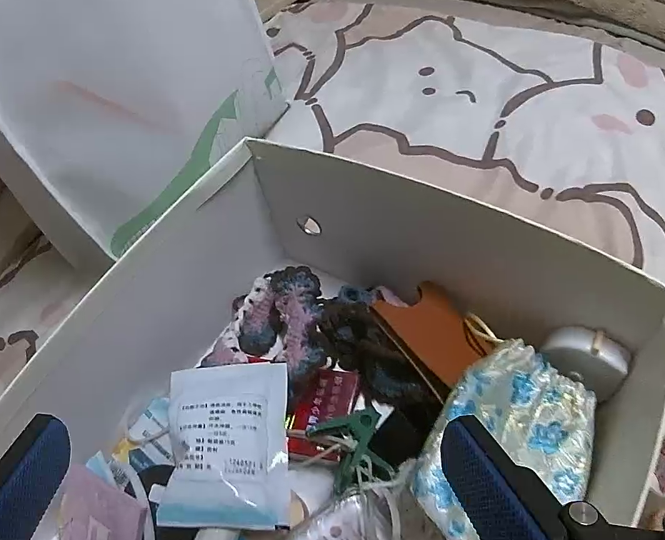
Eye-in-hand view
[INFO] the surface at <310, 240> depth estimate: 30.9 cm
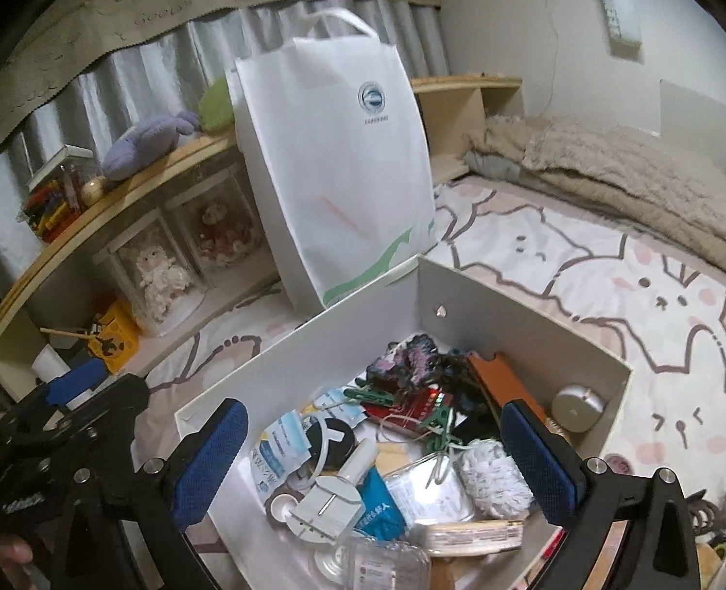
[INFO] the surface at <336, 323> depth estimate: 29.9 cm
